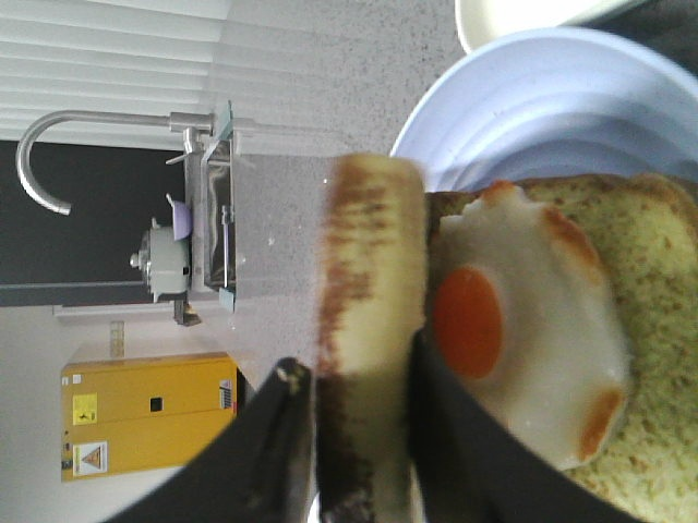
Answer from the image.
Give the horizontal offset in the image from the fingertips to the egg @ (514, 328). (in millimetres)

right by 47 mm

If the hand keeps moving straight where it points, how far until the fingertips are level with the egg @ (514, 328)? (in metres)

roughly 0.044 m

